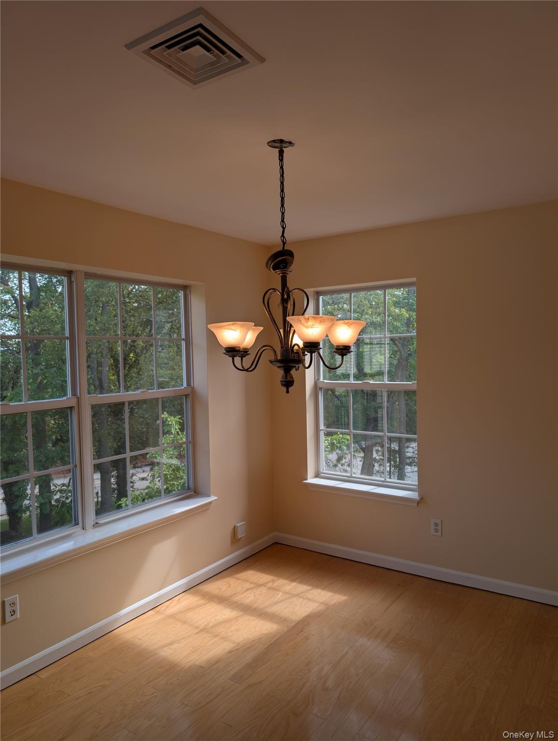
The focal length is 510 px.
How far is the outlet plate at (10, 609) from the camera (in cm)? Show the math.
Edges: (10, 597), (11, 622)
Real size ~ 12.1 cm
Size in the image = sqrt((11 - 10)**2 + (622 - 597)**2) = 25 px
Distance from the camera = focal length * real size / size in the image = 510 * 12.1 / 25 = 246.8 cm
